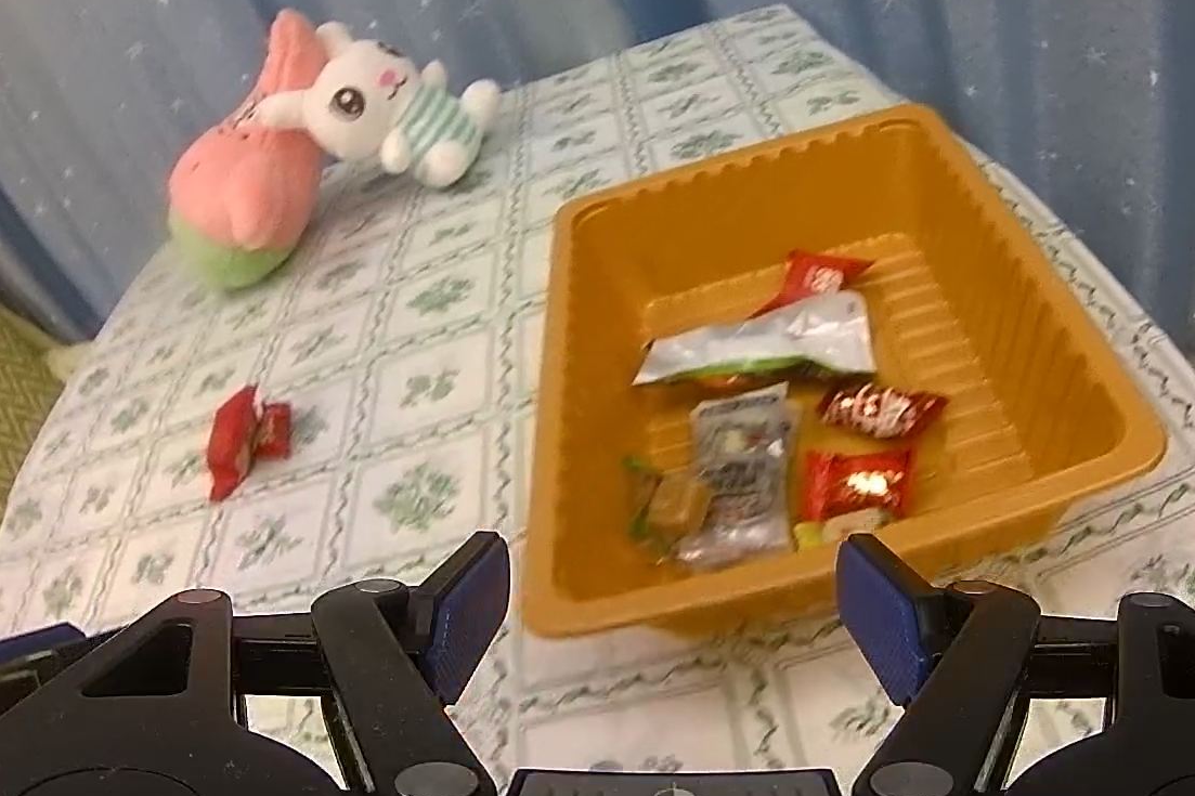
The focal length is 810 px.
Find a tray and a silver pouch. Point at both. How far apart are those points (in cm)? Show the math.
Tray: pixel (1088, 365), depth ≈ 25.3 cm
Silver pouch: pixel (763, 349), depth ≈ 37.0 cm
Offset in the image plane ≈ 10.1 cm
Depth offset = 37.0 − 25.3 = 11.7 cm
Straight-line distance = √(offset in the image plane² + depth offset²) = √(10.1² + 11.7²) = 15.5 cm
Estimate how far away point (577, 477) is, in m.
0.306
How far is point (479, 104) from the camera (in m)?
0.673
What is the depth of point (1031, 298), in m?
0.296
